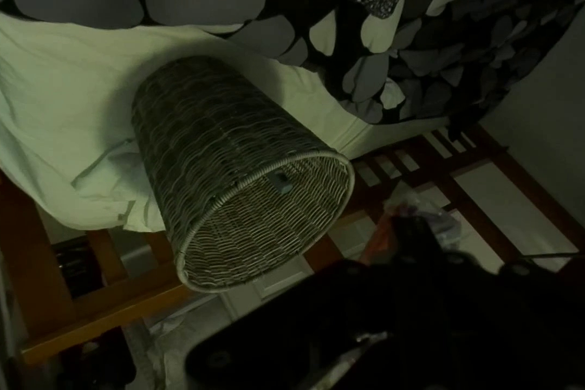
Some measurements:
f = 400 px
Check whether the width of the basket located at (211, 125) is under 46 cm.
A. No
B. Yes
B. Yes
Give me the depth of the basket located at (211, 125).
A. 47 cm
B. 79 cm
A. 47 cm
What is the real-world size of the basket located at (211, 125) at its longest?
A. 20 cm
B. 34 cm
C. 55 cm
B. 34 cm
